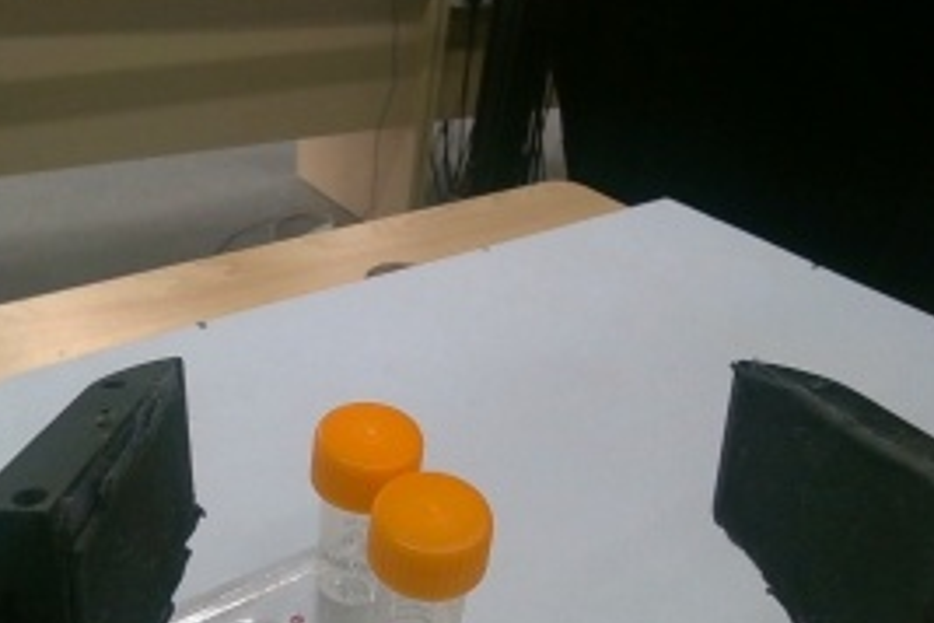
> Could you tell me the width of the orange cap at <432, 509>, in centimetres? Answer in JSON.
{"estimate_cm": 2.0}
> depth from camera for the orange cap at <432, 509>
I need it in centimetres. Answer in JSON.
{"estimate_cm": 12.8}
